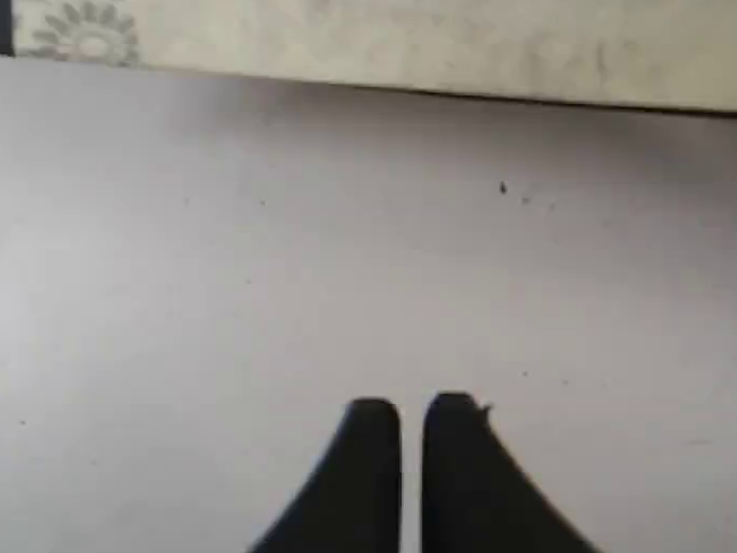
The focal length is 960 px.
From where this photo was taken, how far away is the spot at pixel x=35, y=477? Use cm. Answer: The camera is 21.4 centimeters from the spot at pixel x=35, y=477.
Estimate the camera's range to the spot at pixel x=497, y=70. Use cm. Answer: It's about 17.1 centimeters away.
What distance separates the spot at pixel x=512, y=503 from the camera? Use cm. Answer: It's 9.0 centimeters away.
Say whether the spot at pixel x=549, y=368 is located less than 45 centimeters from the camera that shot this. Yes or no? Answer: yes
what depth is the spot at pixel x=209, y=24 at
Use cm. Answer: Close to 15.9 centimeters.
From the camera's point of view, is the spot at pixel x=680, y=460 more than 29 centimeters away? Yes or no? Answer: no
